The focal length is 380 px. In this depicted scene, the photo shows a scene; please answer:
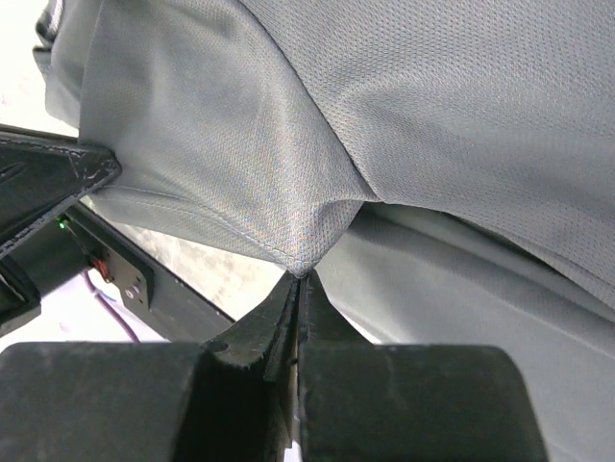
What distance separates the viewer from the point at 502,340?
175 millimetres

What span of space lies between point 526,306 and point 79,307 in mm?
572

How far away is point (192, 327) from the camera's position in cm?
36.5

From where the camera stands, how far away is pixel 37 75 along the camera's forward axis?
0.266m

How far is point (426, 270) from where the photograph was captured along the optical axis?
0.575 feet

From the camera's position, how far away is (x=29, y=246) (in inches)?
12.90

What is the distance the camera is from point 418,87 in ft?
0.357

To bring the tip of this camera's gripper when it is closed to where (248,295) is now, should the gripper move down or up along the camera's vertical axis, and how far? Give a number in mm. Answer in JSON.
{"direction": "down", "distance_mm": 30}

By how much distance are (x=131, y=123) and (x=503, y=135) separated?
15.5 cm

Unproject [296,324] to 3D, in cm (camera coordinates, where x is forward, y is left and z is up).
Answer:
(9.6, 0.5, -2.4)

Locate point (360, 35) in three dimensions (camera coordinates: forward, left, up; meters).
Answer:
(0.110, -0.013, 0.057)

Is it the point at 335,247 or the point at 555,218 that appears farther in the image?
the point at 335,247

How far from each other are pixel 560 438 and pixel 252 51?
23.0cm

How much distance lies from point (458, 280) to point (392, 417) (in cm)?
15.1

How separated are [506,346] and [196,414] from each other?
17.8 cm

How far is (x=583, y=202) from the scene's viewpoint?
4.34 inches

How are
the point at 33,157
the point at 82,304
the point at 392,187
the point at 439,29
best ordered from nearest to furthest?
the point at 439,29 → the point at 392,187 → the point at 33,157 → the point at 82,304

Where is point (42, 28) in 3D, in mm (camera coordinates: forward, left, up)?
(222, 162, 119)

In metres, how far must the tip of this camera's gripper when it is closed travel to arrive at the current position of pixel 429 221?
0.056

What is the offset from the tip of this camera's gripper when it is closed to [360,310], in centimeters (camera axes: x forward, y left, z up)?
(6.7, -3.1, -2.8)

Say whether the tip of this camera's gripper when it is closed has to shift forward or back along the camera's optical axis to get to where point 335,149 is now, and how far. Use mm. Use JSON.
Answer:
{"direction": "back", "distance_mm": 22}

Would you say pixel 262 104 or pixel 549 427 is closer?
pixel 262 104

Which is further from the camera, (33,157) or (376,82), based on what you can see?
(33,157)

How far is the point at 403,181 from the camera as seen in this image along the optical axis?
0.125 metres

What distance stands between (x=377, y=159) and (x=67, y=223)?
0.345m

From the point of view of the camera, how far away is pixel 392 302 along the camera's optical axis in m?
0.199

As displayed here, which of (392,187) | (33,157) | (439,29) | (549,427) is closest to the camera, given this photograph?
(439,29)
